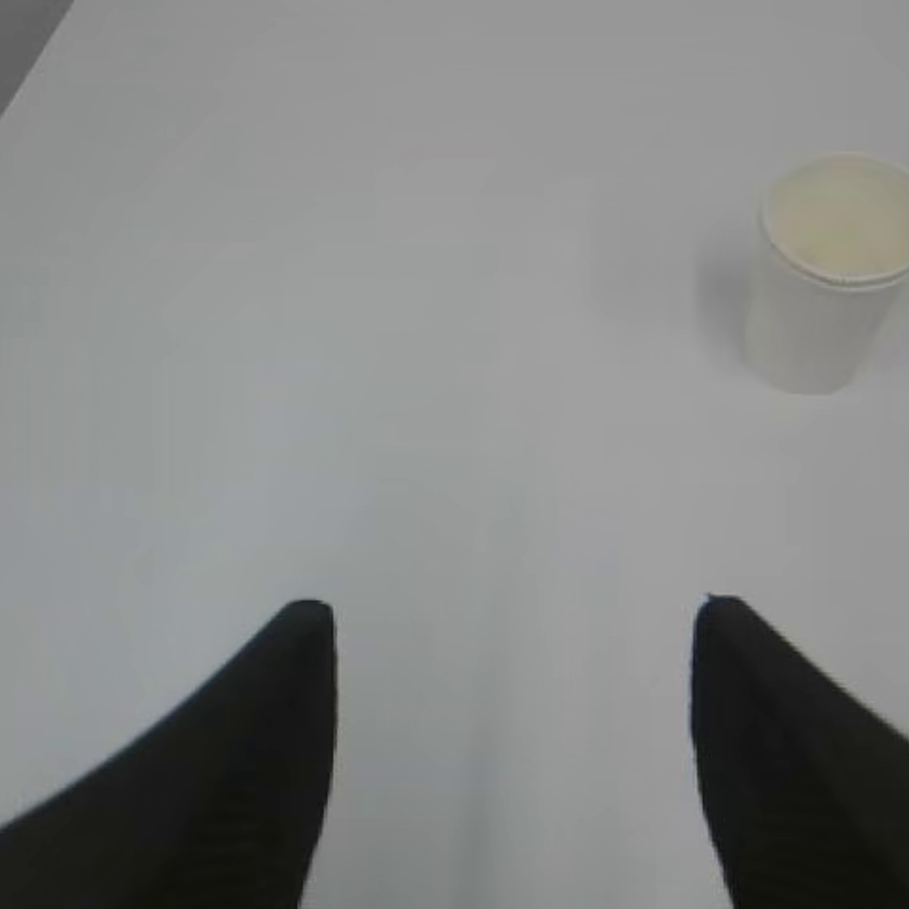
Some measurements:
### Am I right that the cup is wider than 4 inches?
No

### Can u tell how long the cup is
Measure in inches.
Roughly 4.0 inches at its longest.

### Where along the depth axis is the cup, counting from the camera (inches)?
Around 16.2 inches.

